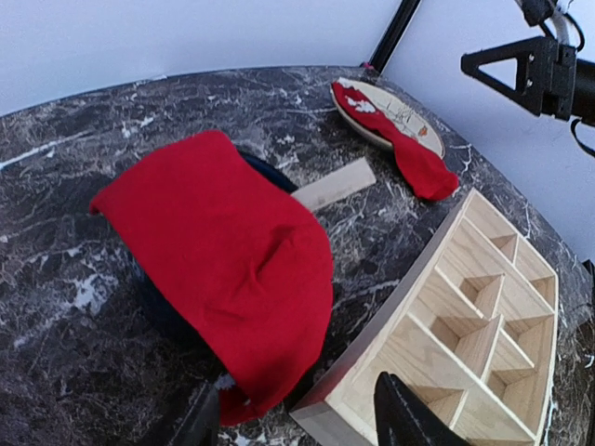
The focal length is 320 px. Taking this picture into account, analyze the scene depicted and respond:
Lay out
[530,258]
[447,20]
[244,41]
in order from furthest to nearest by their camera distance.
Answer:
[447,20], [244,41], [530,258]

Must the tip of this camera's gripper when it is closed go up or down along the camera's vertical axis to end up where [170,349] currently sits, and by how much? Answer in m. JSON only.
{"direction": "down", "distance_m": 0.023}

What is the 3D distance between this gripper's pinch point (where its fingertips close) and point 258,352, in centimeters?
2.5

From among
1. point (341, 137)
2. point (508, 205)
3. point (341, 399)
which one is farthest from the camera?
point (508, 205)

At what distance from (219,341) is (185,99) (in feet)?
1.036

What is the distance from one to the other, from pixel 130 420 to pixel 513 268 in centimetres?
33.4

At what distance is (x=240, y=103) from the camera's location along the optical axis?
37.2cm

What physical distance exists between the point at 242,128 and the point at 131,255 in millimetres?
195

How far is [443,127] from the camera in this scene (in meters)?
0.593

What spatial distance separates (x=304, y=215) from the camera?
14.9cm

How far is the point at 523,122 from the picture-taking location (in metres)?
0.551

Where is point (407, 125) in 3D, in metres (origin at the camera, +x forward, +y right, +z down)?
(0.485, 0.194, -0.162)

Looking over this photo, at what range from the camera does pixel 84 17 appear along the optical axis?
9.87 inches

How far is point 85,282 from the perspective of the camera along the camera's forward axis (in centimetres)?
17.6

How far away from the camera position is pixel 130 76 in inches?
14.04

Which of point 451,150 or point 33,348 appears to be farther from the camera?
point 451,150

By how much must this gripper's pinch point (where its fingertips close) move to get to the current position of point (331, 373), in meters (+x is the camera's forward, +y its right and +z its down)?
(0.087, 0.023, 0.038)

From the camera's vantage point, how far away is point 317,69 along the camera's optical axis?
1.792 ft

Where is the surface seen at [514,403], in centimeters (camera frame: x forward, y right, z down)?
(19.5, 19.1, 15.2)

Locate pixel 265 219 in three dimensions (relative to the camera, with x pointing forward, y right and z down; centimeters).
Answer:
(14.0, -1.1, -0.2)

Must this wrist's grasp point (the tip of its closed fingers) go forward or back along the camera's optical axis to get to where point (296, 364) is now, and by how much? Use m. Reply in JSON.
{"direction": "forward", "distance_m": 0.033}

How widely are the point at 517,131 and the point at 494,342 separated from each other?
60.3cm

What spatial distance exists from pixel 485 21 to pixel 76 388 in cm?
87.2

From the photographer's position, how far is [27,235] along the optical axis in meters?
0.176

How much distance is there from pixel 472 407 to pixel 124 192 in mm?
246

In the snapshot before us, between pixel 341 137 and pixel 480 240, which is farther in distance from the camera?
pixel 341 137

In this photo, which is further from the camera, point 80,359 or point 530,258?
point 530,258
